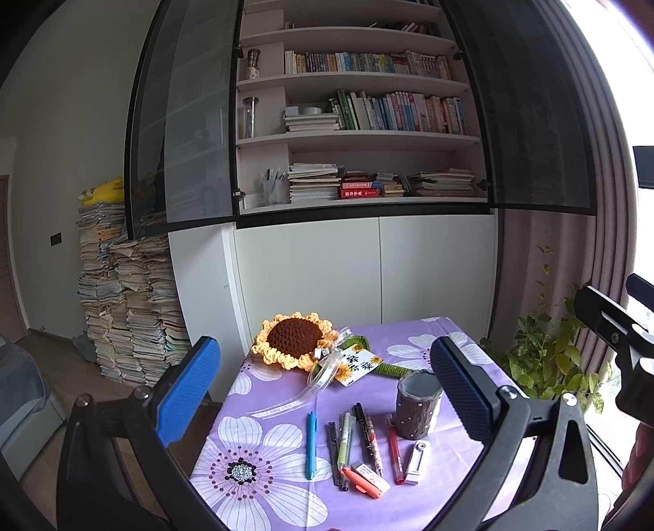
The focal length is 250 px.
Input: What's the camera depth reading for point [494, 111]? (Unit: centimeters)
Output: 70.7 centimeters
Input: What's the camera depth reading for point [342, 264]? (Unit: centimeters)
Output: 89.0 centimeters
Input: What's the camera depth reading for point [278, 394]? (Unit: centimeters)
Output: 44.6 centimeters
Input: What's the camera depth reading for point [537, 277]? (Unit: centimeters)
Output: 70.5 centimeters
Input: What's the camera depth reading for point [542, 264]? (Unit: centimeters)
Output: 67.5 centimeters
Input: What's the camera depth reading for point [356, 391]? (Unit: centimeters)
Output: 44.7 centimeters
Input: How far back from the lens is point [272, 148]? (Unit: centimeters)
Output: 86.9 centimeters
